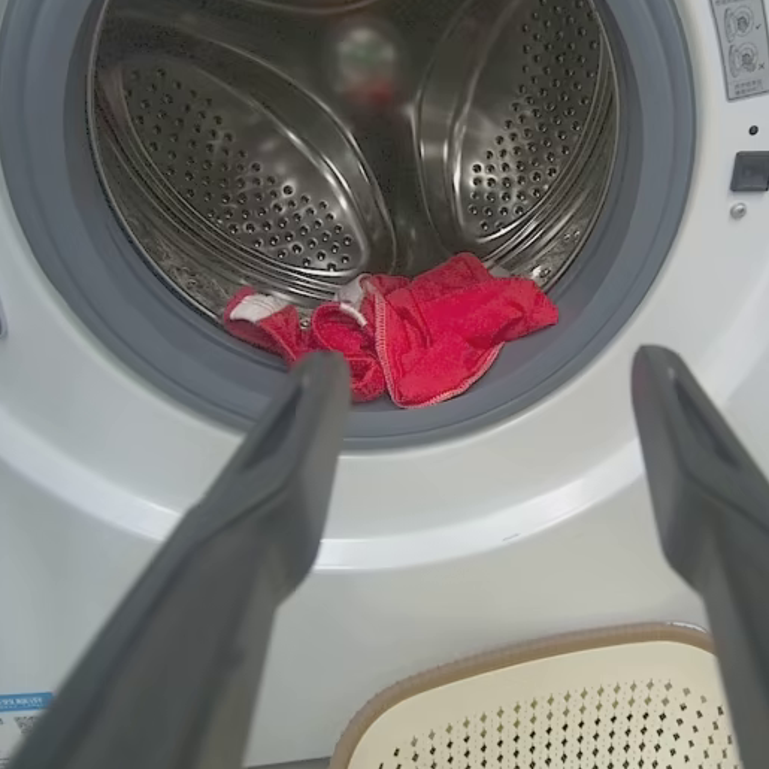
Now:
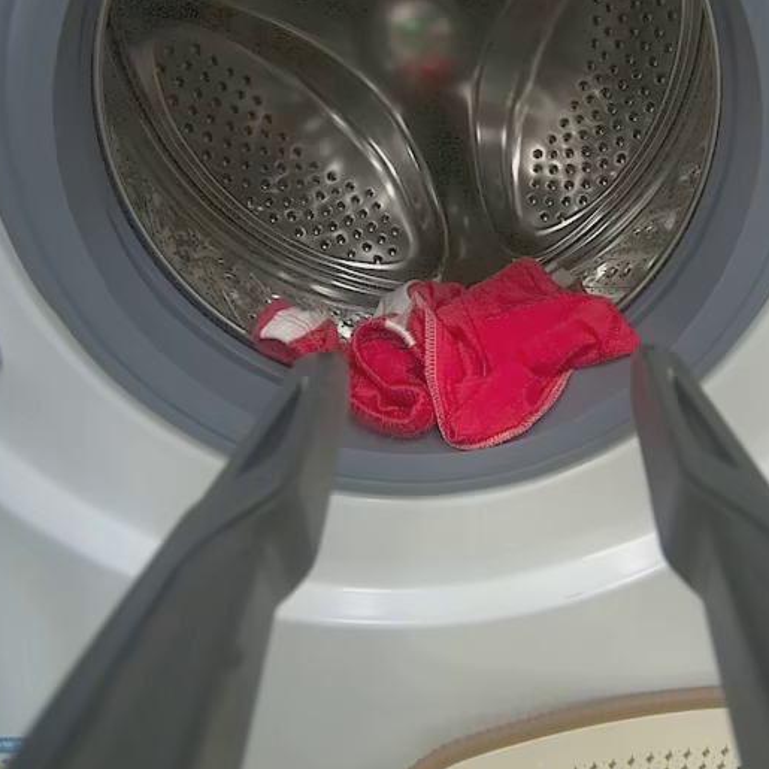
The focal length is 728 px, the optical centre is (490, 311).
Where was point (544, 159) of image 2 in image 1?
[482, 172]
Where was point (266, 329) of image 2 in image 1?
[235, 311]
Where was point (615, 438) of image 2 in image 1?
[543, 399]
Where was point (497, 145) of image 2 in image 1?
[440, 160]
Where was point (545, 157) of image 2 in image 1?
[484, 171]
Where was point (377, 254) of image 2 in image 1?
[330, 262]
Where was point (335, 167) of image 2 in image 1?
[290, 182]
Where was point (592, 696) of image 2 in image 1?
[529, 637]
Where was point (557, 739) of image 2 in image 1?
[499, 676]
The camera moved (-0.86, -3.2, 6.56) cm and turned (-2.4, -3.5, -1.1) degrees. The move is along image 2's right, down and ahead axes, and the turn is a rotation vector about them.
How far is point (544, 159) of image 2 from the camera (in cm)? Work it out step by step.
Same point in image 1: (482, 172)
Lens distortion: small
Corrected for the turn = (482, 172) rotated by (2.4, 3.5, 1.1) degrees = (530, 140)
Parallax in y = 140 - 159 = -19 px
Pixels from centre = 140 - 311 = -171 px
Depth = (focal length × move down - pixels from centre × move ahead) / parallax = (728 × (-3.2) - (-171) × 6.56) / (-19) = (-2329.6 - (-1121.76)) / (-19) = -1207.84 / (-19) = 63.6 cm
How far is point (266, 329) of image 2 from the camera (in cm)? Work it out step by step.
Same point in image 1: (235, 311)
Lens distortion: small
Corrected for the turn = (235, 311) rotated by (2.4, 3.5, 1.1) degrees = (284, 276)
Parallax in y = 276 - 329 = -53 px
Pixels from centre = 276 - 311 = -35 px
Depth = (focal length × move down - pixels from centre × move ahead) / parallax = (728 × (-3.2) - (-35) × 6.56) / (-53) = (-2329.6 - (-229.6)) / (-53) = -2100 / (-53) = 39.6 cm
